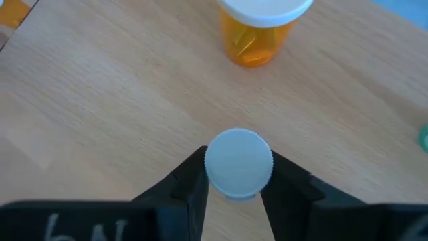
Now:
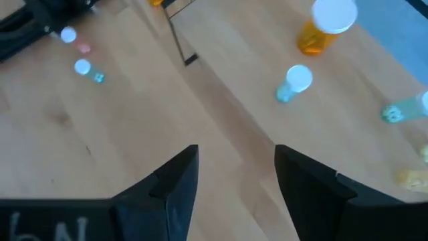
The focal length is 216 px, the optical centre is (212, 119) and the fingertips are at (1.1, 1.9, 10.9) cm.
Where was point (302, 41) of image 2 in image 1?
[233, 46]
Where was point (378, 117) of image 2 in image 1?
[417, 148]
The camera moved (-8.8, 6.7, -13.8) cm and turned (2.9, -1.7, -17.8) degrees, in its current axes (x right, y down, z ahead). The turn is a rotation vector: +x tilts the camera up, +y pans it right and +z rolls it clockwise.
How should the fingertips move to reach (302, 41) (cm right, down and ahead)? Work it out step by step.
In image 1: (233, 46)
Lens distortion: small
Without the rotation = (233, 46) rotated by (-2.9, 1.7, 17.8) degrees = (258, 68)
Disparity in x = 258 - 302 = -44 px
Pixels from centre = 258 - 212 = 46 px
Depth = (focal length × move right - pixels from centre × move ahead) / disparity = (216 × (-8.8) - 46 × (-13.8)) / (-44) = (-1900.8 - (-634.8)) / (-44) = -1266 / (-44) = 28.8 cm
Right of the camera ≈ 12.2 cm
Down from the camera ≈ -10.4 cm
Offset = (right, down, depth) - fingertips = (12.2, -10.4, 28.8) - (1.1, 1.9, 10.9) = (11.1, -12.3, 17.9) cm
Would the fingertips close on that exact spot? no
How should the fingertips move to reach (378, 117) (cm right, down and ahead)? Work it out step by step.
In image 1: (417, 148)
Lens distortion: small
Without the rotation = (417, 148) rotated by (-2.9, 1.7, 17.8) degrees = (411, 225)
Disparity in y = 225 - 117 = 108 px
Pixels from centre = 225 - 119 = 106 px
Depth = (focal length × move down - pixels from centre × move ahead) / disparity = (216 × 6.7 - 106 × (-13.8)) / 108 = (1447.2 - (-1462.8)) / 108 = 2910 / 108 = 26.9 cm
Right of the camera ≈ 21.1 cm
Down from the camera ≈ -0.2 cm
Offset = (right, down, depth) - fingertips = (21.1, -0.2, 26.9) - (1.1, 1.9, 10.9) = (20.0, -2.1, 16.0) cm
Would the fingertips close on that exact spot? no
